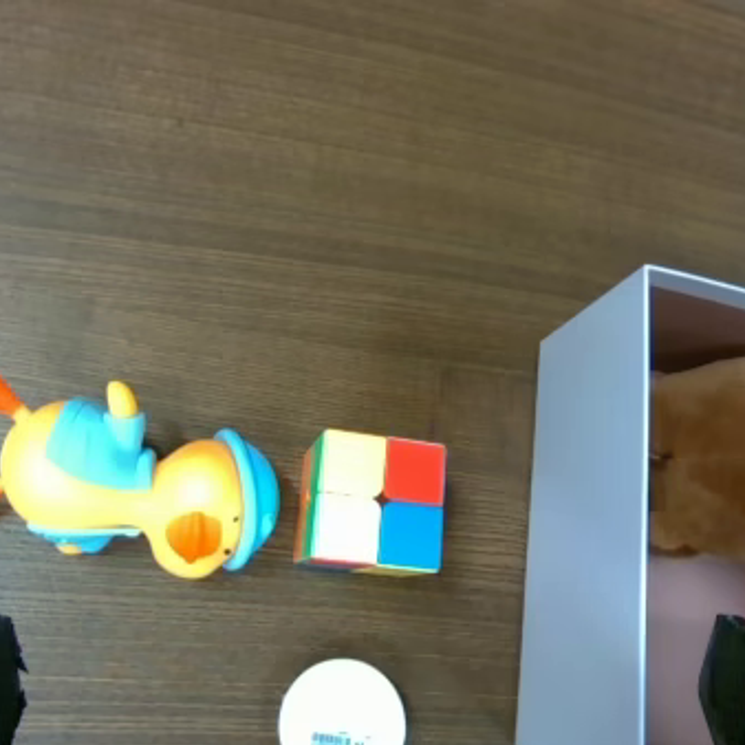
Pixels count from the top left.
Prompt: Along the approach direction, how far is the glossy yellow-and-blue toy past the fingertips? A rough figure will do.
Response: About 6 inches along the axis.

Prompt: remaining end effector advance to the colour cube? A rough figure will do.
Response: About 6 inches along the axis.

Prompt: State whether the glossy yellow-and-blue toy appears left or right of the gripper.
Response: Left, no doubt.

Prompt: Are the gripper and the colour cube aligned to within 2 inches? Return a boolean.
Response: false

